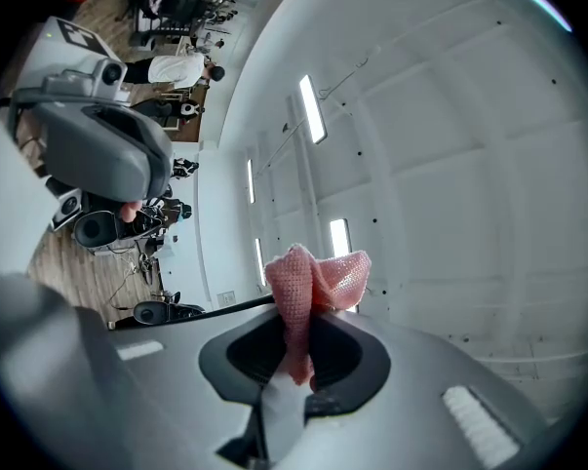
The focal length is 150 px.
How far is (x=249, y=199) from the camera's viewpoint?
459.1cm

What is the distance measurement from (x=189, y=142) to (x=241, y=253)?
399.9 cm

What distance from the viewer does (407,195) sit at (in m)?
1.467

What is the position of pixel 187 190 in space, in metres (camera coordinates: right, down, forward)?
(-3.160, -1.298, 3.739)

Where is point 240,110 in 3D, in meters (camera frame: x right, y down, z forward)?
(-1.335, -3.019, 2.828)

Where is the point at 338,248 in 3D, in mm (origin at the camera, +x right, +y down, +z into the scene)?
(443, 132, 1410)

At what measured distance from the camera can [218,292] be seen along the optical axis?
13.241 feet

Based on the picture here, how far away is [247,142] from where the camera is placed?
13.493 ft

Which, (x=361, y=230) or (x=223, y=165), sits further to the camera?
(x=223, y=165)

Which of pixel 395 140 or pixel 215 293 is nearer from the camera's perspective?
pixel 395 140

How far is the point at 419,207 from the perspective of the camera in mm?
1364

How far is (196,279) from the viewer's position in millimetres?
3800

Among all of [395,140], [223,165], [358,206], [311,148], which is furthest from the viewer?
[223,165]

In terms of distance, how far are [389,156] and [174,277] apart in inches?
216.56

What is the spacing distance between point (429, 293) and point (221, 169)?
18.435 ft

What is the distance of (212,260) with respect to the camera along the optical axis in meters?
4.009

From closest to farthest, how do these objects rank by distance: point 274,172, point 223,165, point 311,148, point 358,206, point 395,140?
point 395,140 < point 358,206 < point 311,148 < point 274,172 < point 223,165

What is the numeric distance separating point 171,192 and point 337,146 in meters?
4.457

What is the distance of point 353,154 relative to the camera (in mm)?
1946

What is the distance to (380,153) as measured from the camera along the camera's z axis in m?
1.629

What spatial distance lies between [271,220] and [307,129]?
237.2 cm

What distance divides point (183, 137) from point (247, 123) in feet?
7.963

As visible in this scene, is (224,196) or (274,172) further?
(224,196)
